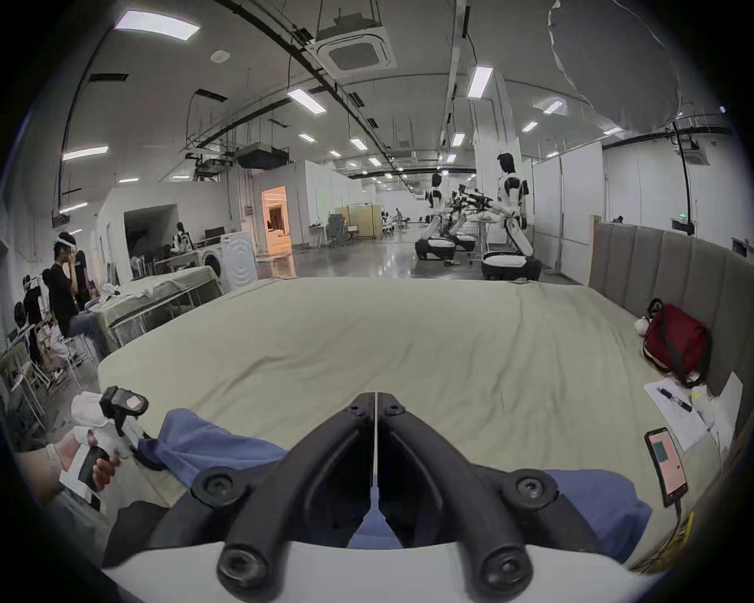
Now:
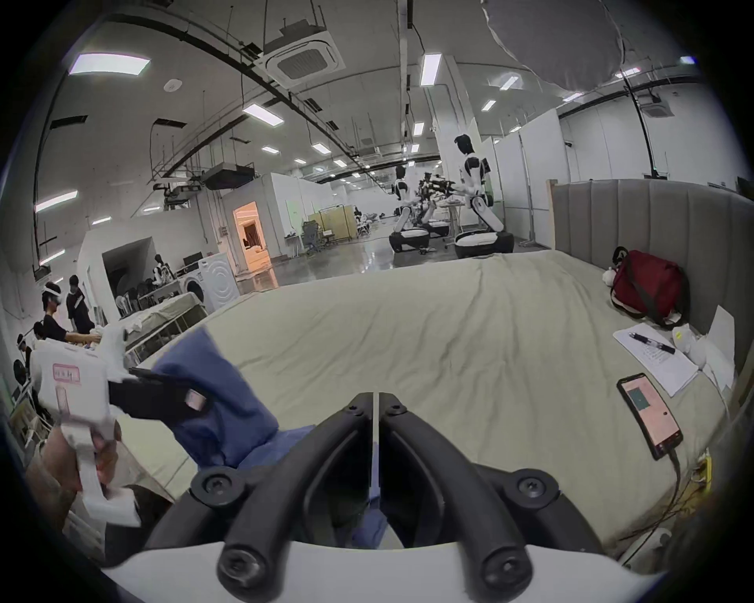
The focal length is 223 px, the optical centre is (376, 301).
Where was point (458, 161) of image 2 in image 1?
[497, 178]
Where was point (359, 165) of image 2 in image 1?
[393, 166]
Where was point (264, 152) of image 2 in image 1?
[301, 139]
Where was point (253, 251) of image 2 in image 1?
[275, 234]
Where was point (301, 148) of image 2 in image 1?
[338, 140]
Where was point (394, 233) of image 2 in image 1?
[421, 240]
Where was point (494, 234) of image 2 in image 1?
[523, 258]
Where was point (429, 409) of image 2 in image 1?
[481, 447]
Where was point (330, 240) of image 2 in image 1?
[354, 236]
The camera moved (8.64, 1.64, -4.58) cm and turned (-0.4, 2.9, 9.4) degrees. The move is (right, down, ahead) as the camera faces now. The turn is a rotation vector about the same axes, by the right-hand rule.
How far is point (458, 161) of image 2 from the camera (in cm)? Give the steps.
Same point in image 1: (497, 178)
Lens distortion: too large to triangulate
Depth by eye ≈ 468.7 cm
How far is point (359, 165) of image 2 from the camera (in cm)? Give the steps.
Same point in image 1: (393, 166)
Lens distortion: too large to triangulate
Depth by eye ≈ 684.0 cm
